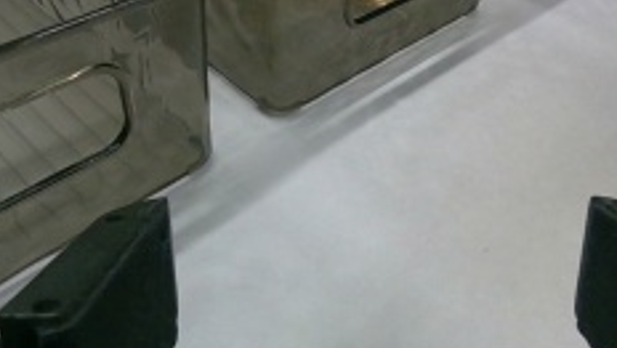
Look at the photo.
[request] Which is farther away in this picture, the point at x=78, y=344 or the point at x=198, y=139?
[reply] point at x=198, y=139
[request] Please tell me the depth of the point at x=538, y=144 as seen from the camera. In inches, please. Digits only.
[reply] 9.5
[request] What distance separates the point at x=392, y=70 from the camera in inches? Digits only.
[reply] 10.6
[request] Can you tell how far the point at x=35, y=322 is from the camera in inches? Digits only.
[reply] 2.5
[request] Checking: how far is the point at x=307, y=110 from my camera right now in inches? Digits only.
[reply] 9.6
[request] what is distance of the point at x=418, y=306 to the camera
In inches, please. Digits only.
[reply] 7.2
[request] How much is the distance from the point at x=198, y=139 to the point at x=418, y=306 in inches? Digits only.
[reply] 3.8
